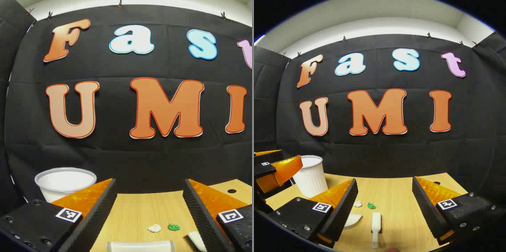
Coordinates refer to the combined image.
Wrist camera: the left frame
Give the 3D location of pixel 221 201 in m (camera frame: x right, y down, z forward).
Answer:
(0.060, 0.060, 0.067)

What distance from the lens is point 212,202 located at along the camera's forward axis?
6.9cm

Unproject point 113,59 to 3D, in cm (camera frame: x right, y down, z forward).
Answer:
(-6.0, -30.1, 52.2)

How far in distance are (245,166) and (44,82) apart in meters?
1.056

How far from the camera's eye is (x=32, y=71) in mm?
557

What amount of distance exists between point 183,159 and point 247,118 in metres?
0.376

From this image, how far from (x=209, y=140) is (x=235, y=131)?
14.2 cm

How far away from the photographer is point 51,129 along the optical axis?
1.786 feet

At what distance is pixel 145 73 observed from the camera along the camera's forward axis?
514 mm

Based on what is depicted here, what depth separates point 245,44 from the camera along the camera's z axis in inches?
17.58

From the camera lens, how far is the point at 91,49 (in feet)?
1.739

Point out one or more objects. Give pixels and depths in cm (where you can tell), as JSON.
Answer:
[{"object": "wooden desk", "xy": [135, 212]}, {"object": "green scrap", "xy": [174, 226]}, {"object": "small white broom", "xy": [196, 241]}, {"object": "white paper scrap", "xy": [154, 228]}, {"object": "bin", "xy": [65, 181], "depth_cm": 46.0}]

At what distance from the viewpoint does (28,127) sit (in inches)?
20.95

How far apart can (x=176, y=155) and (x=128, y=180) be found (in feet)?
0.753

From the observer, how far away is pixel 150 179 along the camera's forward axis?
547mm
